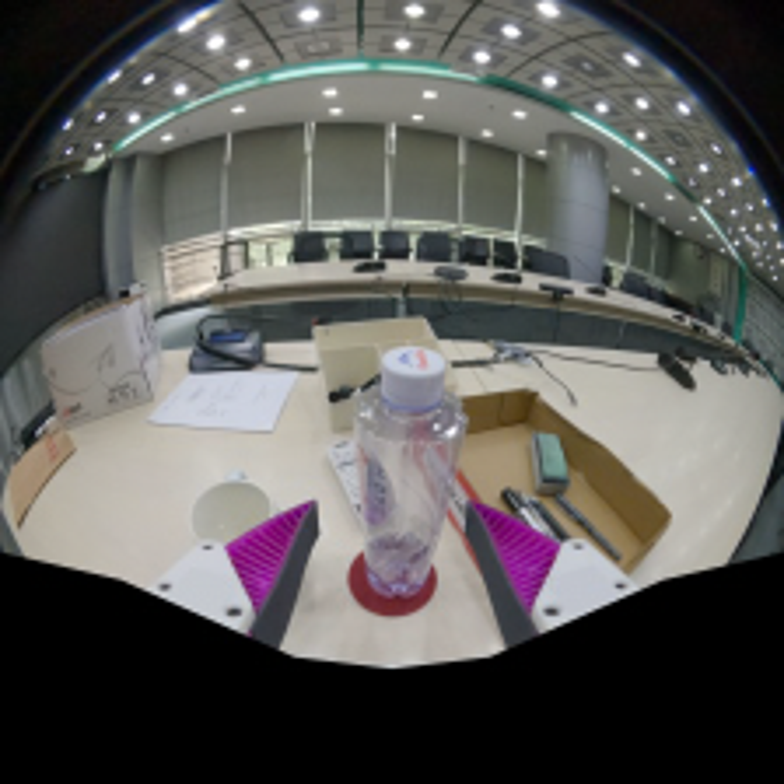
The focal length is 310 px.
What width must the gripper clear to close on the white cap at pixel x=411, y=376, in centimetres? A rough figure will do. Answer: 3cm
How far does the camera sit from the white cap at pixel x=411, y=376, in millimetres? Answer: 139mm
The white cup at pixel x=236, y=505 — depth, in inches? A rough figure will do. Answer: 10in
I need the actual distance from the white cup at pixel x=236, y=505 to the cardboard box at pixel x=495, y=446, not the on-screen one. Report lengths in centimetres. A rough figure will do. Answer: 37cm
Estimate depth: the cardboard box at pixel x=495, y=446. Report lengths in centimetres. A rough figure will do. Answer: 45cm
